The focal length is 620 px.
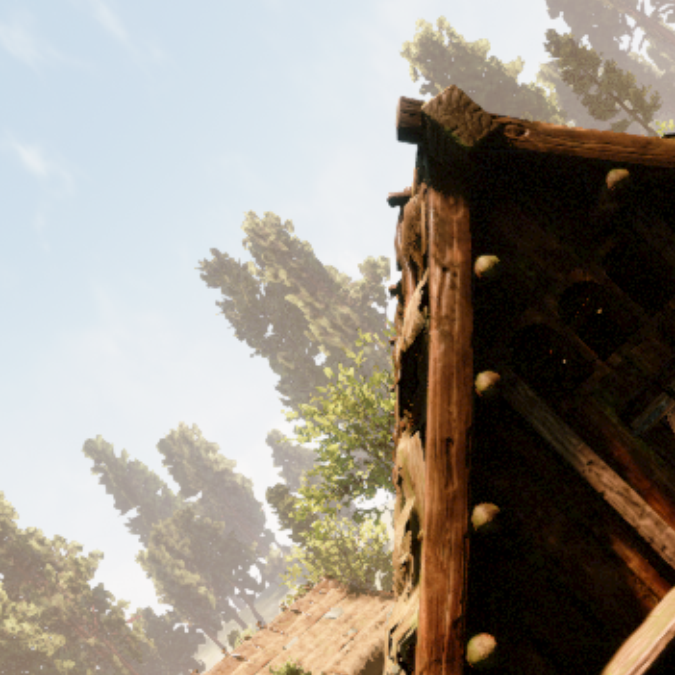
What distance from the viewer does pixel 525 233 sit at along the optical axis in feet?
18.5

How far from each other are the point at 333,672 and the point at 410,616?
2549 cm

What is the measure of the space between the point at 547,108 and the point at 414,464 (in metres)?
84.9

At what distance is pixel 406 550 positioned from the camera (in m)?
7.45

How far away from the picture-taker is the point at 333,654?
89.9 feet

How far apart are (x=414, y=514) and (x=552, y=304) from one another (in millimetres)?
2186

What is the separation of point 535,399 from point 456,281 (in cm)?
114

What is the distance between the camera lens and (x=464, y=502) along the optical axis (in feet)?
13.6

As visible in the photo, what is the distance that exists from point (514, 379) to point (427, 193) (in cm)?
176

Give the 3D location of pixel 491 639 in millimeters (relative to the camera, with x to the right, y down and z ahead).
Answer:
(1028, 2011, 3748)

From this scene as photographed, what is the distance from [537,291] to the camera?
5393 millimetres

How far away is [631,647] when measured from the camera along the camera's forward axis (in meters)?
3.90

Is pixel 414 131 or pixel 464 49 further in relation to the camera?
pixel 464 49

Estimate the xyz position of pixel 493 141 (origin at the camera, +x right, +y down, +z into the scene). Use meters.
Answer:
(1.28, -1.53, 5.07)

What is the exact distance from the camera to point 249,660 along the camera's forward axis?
28137 mm

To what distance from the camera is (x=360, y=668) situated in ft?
87.1

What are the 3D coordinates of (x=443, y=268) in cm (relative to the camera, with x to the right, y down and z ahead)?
(87, -52, 493)

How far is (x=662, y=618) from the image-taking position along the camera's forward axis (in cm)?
389

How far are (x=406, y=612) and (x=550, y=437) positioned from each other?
5.84 feet
